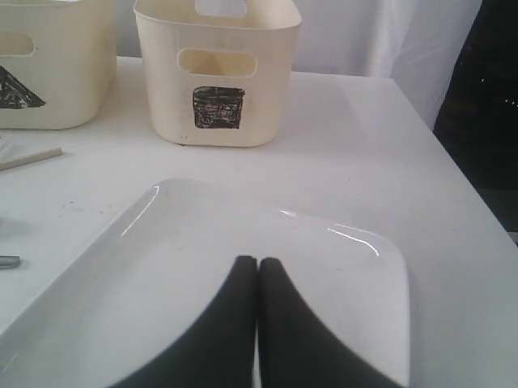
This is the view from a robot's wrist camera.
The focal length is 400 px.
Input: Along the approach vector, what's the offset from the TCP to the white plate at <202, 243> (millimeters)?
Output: 208
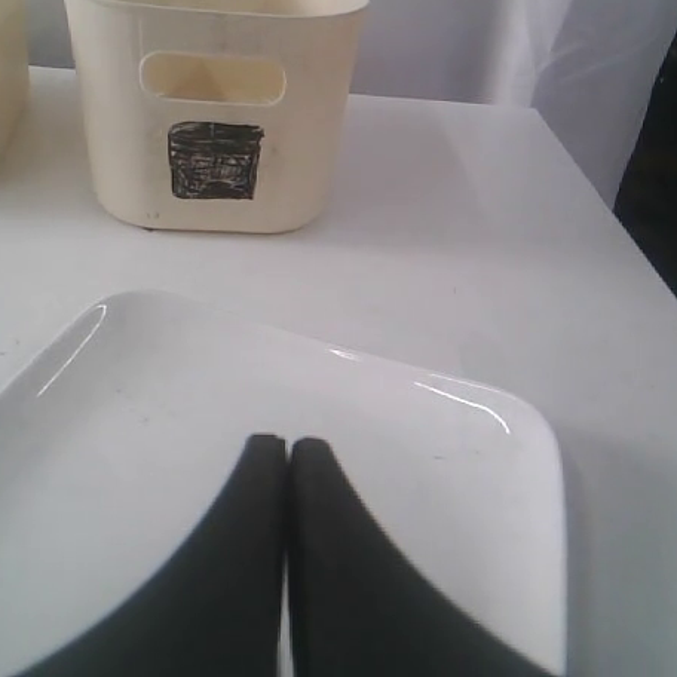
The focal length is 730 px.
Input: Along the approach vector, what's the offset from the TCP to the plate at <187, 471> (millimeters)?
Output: 173
